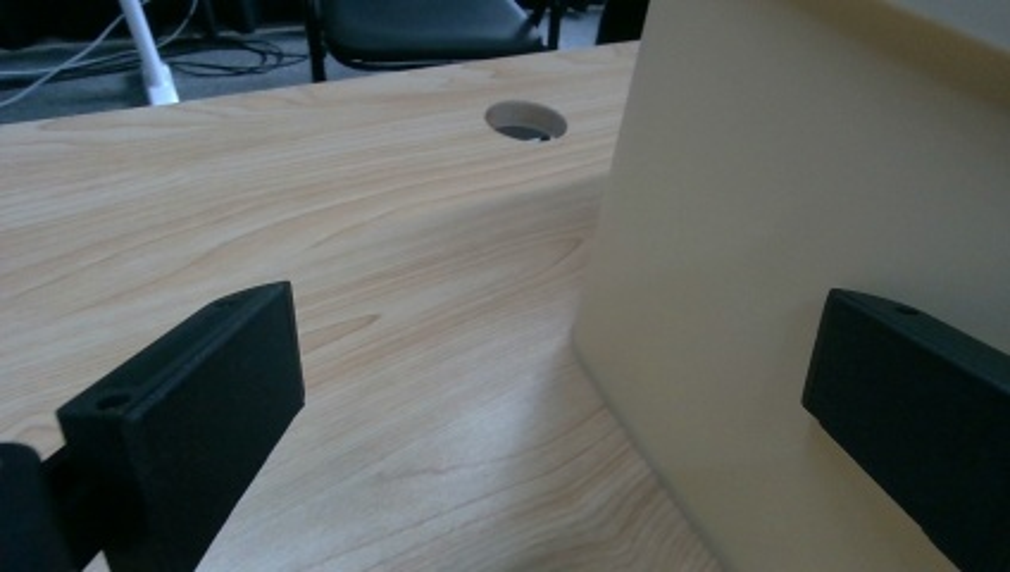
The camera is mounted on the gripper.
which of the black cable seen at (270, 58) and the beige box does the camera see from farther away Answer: the black cable
